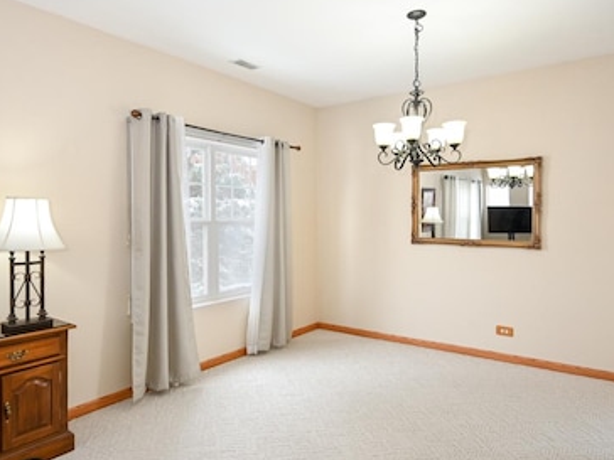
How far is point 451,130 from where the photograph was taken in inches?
122

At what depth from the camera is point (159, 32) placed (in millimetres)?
3456

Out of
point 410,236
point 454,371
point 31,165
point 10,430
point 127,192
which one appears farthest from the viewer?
point 410,236

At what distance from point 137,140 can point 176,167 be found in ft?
1.22

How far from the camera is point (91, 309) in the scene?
3.41 metres

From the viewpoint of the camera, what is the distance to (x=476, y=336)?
4893 mm

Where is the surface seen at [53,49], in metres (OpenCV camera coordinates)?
(-1.71, -1.22, 3.13)

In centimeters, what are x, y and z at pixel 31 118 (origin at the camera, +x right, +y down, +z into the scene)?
(-179, -72, 302)

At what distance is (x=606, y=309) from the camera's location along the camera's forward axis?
4254 millimetres

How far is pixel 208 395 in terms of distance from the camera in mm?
3777

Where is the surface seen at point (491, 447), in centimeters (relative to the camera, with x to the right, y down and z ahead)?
(110, 130, 304)

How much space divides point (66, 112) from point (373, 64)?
2556mm

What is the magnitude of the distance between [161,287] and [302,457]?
162 centimetres

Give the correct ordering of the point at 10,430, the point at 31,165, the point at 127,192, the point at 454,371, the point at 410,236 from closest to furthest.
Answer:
the point at 10,430, the point at 31,165, the point at 127,192, the point at 454,371, the point at 410,236

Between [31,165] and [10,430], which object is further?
[31,165]

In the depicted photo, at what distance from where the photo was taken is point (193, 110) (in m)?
4.15

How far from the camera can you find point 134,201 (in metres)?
3.56

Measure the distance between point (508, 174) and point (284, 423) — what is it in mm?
3045

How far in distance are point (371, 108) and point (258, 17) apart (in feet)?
8.10

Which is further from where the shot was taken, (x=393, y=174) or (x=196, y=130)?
(x=393, y=174)

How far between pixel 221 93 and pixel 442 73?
82.0 inches

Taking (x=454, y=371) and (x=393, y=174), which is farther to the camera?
(x=393, y=174)

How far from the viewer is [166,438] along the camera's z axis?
3.04m
